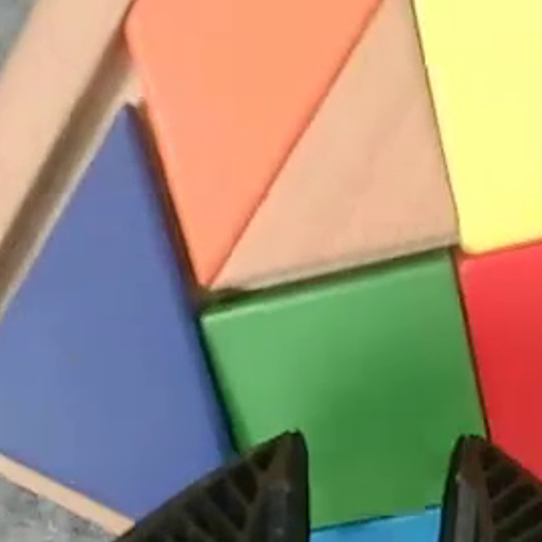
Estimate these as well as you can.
1. What depth does the camera see the green square at, in m?
Roughly 0.128 m
2. What's the actual width across the green square, in m?
Roughly 0.035 m
